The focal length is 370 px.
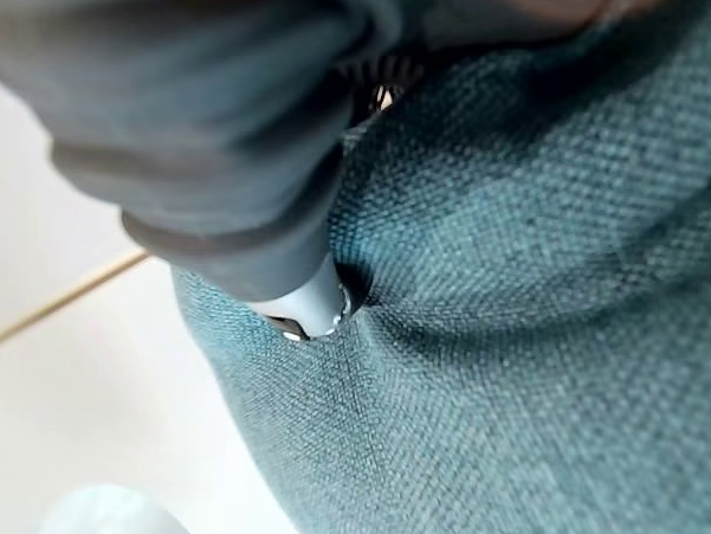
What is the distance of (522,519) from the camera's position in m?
0.081

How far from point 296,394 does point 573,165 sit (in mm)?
94

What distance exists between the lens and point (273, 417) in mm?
123

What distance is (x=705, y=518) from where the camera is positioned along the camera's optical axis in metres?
0.063

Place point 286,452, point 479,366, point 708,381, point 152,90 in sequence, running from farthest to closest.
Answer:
point 286,452, point 479,366, point 708,381, point 152,90

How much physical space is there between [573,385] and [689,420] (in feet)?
0.059

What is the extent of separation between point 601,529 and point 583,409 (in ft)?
0.077

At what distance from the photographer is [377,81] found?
0.270 ft

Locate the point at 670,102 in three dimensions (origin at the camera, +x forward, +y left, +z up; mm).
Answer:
(60, -48, 25)

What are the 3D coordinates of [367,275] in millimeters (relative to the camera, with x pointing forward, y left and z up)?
(94, -3, -2)

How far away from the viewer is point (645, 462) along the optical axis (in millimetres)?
68

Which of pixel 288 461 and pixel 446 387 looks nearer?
pixel 446 387

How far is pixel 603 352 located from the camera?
73 mm

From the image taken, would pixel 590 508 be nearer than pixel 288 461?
Yes

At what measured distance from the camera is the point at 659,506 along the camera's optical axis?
0.220ft

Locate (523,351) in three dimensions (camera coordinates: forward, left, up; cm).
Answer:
(8.2, -3.6, -1.8)

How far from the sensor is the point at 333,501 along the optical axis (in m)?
0.114

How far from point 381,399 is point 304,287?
0.133 feet

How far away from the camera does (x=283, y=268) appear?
2.88 inches

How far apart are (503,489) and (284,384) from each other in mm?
67

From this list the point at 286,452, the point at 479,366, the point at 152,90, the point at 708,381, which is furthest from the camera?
the point at 286,452

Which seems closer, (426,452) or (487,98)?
(487,98)

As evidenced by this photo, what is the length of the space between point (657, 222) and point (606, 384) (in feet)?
0.102
